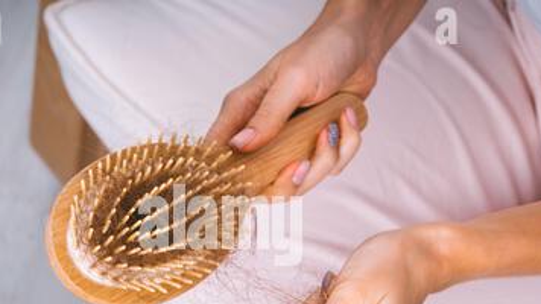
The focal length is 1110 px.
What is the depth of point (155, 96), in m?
0.890
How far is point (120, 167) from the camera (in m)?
0.703
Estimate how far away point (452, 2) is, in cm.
91.8
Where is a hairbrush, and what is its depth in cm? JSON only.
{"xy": [155, 172], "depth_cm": 70.8}
